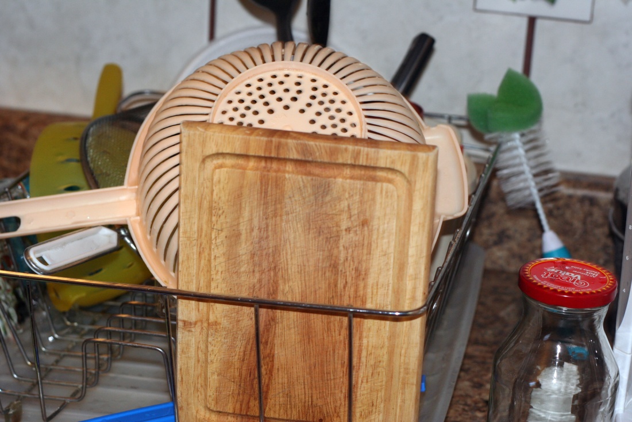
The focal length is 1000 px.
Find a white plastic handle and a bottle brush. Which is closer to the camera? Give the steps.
White plastic handle: at (70, 250), depth: about 70.8 cm
Bottle brush: at (519, 149), depth: about 92.3 cm
Compare the depths: 70.8 < 92.3
Answer: white plastic handle
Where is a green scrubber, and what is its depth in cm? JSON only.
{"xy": [506, 106], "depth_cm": 90.8}
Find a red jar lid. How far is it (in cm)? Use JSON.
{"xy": [567, 283], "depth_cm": 65.8}
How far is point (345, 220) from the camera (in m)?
0.634
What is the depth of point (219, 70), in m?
0.693
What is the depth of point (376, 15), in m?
0.991
